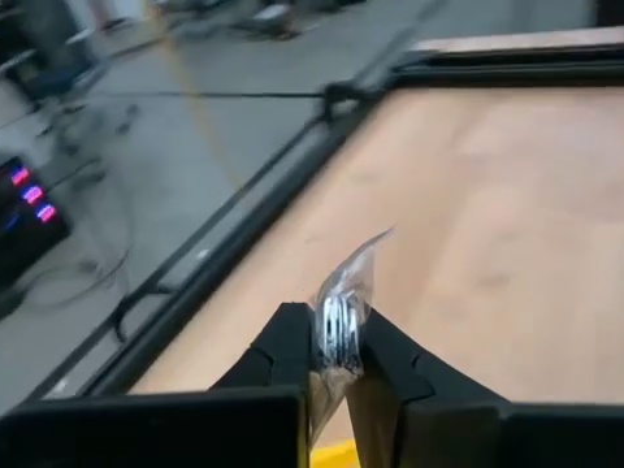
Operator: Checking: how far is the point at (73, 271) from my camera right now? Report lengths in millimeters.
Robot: The depth is 1930 mm.
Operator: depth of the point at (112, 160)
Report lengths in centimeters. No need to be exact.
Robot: Around 281 cm.
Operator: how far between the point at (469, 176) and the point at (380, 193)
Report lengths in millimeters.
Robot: 83 mm or so.
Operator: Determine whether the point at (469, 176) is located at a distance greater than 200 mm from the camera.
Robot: Yes
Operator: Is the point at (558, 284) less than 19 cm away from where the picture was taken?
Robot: No
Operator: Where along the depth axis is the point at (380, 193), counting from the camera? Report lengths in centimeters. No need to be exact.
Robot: 41 cm.
